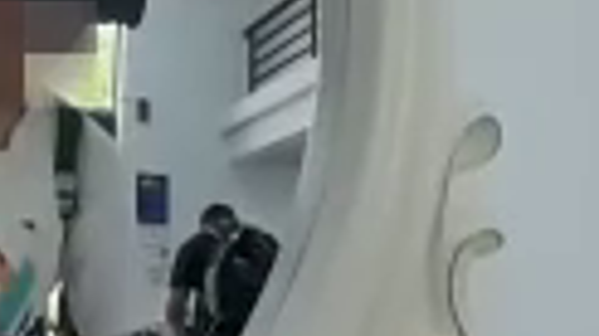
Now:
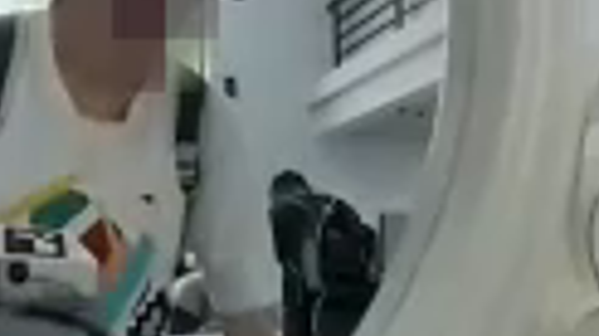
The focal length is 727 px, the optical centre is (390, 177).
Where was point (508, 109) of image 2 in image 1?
[369, 159]
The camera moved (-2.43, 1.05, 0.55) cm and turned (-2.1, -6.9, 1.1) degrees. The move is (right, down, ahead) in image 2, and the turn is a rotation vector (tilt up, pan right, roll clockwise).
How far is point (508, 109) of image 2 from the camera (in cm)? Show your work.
In image 1: (369, 159)
Lens distortion: small
With the camera's turn undone = (369, 159) rotated by (2.1, 6.9, -1.1) degrees = (456, 132)
Parallax in x = 456 - 508 = -52 px
Pixels from centre = 456 - 390 = 66 px
Depth = (focal length * move right - pixels from centre * move ahead) / parallax = (727 * (-2.43) - 66 * 0.55) / (-52) = (-1766.61 - 36.3) / (-52) = -1802.91 / (-52) = 34.7 cm
